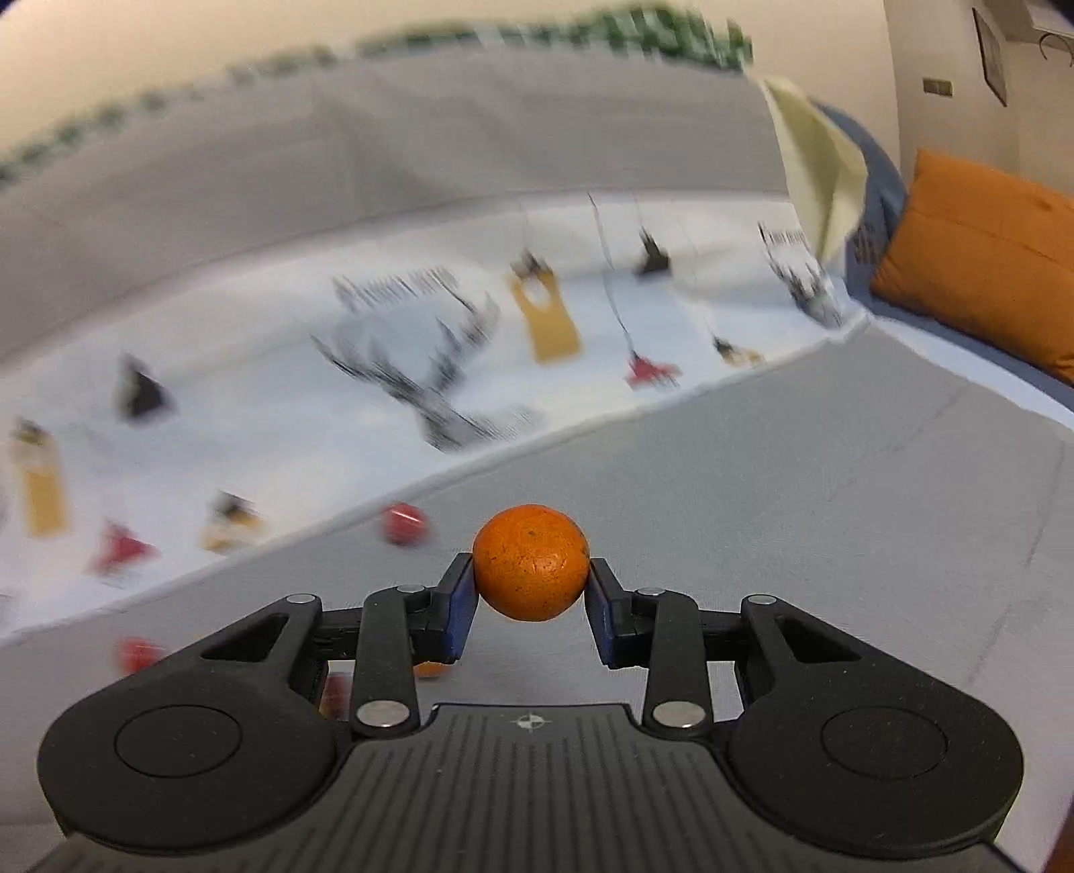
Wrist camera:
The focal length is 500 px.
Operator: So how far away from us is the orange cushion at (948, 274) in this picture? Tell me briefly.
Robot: The distance from the camera to the orange cushion at (948, 274) is 664 millimeters.
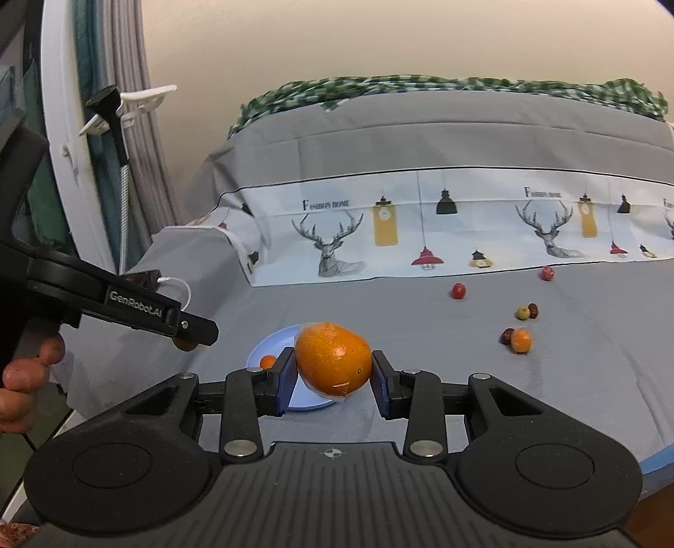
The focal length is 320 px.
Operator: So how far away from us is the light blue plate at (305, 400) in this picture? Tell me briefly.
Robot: The distance from the camera to the light blue plate at (305, 400) is 430 millimeters.
